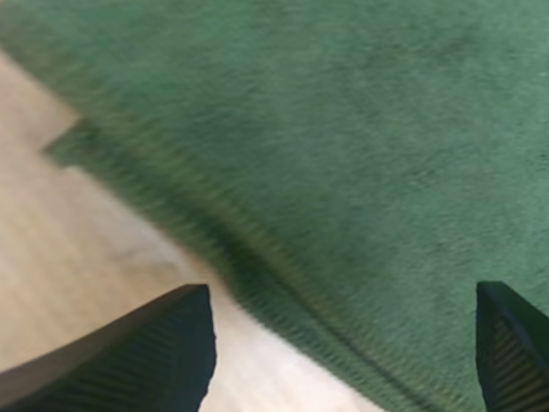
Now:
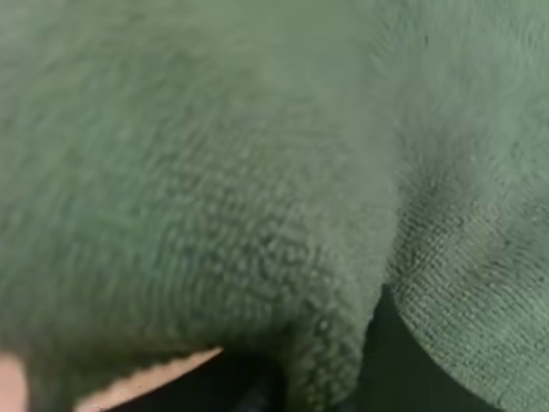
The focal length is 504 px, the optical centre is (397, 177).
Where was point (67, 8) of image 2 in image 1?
out of view
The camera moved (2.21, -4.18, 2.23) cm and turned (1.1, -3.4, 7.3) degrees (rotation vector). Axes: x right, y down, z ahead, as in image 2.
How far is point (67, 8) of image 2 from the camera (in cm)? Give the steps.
In image 1: out of view, so can't triangulate
Depth ≈ 9.8 cm
